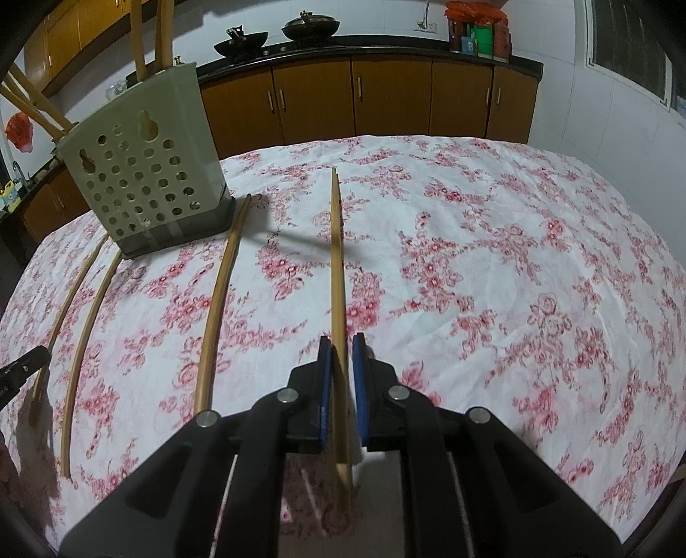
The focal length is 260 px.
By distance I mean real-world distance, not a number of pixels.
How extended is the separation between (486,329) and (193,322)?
179mm

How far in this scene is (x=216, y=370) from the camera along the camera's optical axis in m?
0.13

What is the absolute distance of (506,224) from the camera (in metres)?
0.19

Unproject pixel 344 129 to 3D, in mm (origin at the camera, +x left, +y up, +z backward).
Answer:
(-18, 795, -1232)

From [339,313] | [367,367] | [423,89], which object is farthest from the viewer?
[423,89]

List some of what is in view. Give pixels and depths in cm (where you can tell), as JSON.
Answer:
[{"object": "grey-green perforated utensil holder", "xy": [145, 180], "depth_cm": 15.5}, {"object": "window", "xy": [634, 51]}]

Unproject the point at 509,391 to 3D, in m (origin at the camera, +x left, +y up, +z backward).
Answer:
(-0.086, -0.057, -0.107)

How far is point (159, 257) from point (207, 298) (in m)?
0.09

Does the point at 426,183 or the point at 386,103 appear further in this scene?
the point at 386,103

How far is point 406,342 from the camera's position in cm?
13.3

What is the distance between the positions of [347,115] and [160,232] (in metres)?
1.28

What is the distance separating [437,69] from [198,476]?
1.56m

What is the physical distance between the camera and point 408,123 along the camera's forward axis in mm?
1222

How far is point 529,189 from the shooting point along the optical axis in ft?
0.77

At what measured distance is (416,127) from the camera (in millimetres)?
1240

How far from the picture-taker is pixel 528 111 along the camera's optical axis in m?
1.09

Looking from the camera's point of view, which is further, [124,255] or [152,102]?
[124,255]

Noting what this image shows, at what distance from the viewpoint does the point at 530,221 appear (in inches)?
7.65
